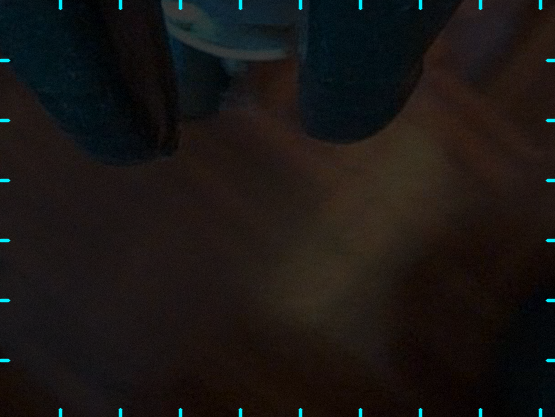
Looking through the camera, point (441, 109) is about 63.3 centimetres away.
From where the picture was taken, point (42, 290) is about 62.4 centimetres away.
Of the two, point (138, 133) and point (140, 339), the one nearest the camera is point (138, 133).
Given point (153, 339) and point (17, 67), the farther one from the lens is point (153, 339).
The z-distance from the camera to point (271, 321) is 63.5 centimetres.
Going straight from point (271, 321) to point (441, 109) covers 23.6 centimetres.
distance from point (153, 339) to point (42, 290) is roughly 10.5 centimetres
